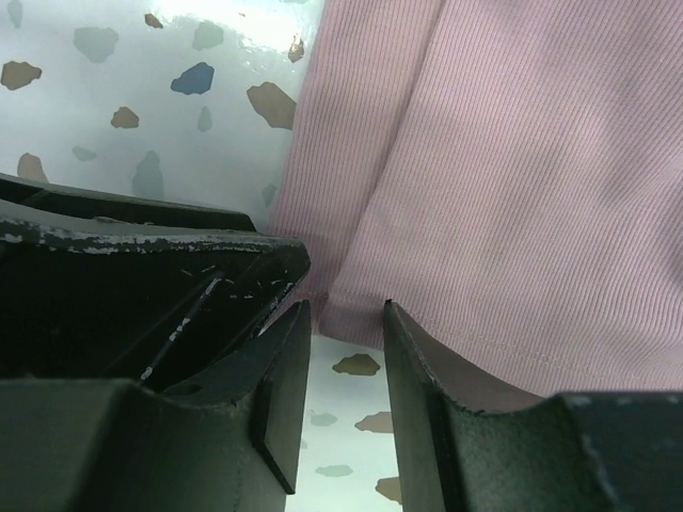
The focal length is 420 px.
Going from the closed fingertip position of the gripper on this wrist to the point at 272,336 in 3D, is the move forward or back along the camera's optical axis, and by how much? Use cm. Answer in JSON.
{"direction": "back", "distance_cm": 4.3}

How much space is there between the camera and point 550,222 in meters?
0.146

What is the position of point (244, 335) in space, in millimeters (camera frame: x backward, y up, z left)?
(-122, -21, 31)

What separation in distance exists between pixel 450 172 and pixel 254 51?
77 millimetres

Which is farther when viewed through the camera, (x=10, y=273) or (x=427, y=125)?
(x=427, y=125)

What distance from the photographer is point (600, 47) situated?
0.126m

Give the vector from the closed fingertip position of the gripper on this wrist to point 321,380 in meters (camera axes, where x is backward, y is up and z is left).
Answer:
(-0.029, -0.032, 0.011)

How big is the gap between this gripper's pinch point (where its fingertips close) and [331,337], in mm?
21

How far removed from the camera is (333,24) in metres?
0.136

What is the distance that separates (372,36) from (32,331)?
4.89 inches

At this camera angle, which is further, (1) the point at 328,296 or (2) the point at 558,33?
(1) the point at 328,296

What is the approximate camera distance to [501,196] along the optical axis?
14.5 cm

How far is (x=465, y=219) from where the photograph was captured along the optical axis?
5.85 inches

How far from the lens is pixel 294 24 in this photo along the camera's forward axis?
0.447 feet

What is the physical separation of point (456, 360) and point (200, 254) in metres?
0.065

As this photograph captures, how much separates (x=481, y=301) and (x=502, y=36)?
90 millimetres

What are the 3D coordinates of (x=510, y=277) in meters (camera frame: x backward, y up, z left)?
(-0.155, -0.006, -0.059)

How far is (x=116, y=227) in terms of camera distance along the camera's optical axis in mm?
86

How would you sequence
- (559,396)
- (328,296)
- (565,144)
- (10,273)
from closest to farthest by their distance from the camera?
1. (559,396)
2. (10,273)
3. (565,144)
4. (328,296)

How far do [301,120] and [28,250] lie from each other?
0.096 m

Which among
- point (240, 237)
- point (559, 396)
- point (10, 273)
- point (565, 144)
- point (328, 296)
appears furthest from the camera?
point (328, 296)

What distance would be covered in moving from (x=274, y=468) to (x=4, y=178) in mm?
94

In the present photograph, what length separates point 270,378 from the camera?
81 mm

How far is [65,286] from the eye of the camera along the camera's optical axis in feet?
0.257

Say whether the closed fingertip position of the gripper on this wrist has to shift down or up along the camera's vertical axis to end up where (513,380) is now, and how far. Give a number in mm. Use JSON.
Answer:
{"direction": "down", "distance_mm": 28}

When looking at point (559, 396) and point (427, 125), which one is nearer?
point (559, 396)

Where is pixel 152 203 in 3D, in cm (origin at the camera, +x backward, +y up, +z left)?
(-12.8, 1.8, 6.1)
